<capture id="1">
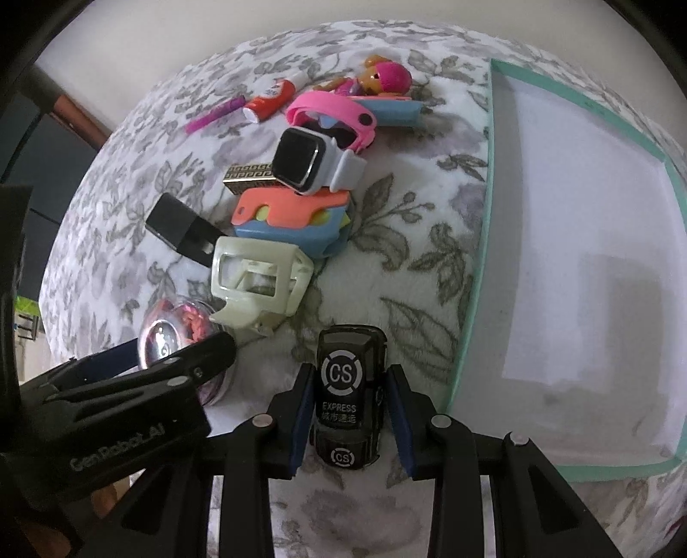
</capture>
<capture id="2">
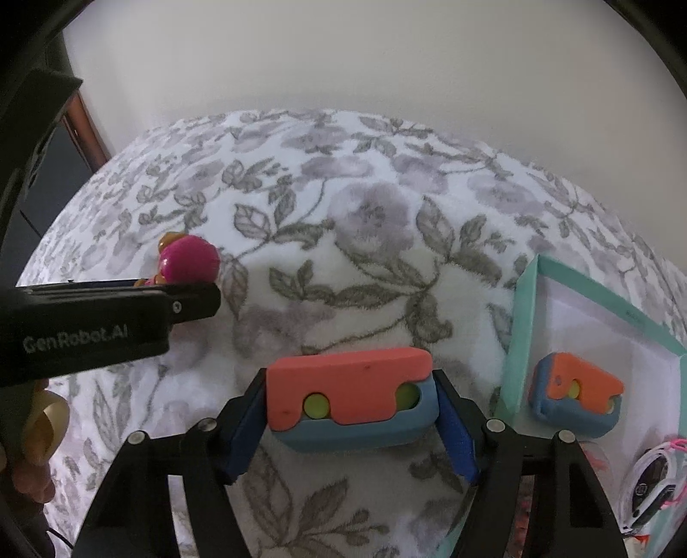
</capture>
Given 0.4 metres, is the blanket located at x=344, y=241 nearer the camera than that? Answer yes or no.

yes

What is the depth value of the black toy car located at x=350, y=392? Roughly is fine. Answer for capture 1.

around 0.11 metres

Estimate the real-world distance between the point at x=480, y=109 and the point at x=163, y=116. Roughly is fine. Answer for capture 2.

around 0.71 metres

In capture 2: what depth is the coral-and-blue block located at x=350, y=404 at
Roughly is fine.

around 0.10 metres

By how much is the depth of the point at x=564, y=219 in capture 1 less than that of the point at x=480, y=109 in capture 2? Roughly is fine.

0.11 metres

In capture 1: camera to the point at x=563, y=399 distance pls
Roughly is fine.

around 0.10 metres

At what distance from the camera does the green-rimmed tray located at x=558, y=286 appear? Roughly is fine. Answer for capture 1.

around 0.12 metres

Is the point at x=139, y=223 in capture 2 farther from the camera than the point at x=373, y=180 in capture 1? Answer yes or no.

yes

